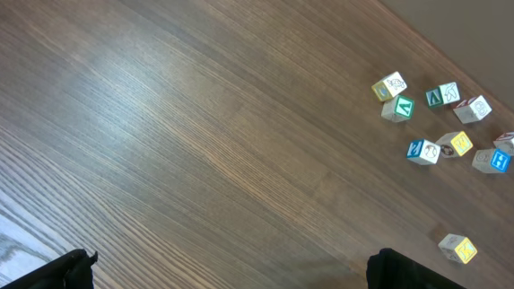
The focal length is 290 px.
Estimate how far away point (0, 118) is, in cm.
38.5
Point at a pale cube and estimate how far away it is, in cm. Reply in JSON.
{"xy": [456, 246], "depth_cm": 44.2}
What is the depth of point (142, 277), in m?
0.40
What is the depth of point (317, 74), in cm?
45.9
